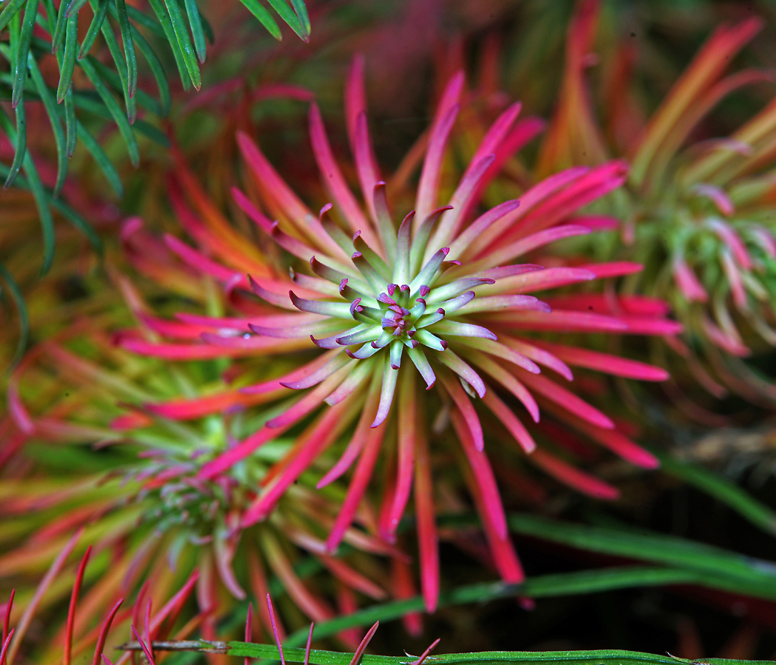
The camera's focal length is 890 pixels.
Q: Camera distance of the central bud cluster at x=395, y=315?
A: 0.074 m, roughly.
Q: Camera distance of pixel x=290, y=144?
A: 0.122 m, roughly.
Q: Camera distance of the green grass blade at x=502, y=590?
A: 0.093 m, roughly.
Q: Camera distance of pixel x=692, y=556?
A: 0.096 m, roughly.
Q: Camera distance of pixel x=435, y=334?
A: 0.076 m, roughly.
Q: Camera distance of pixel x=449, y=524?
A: 0.096 m, roughly.
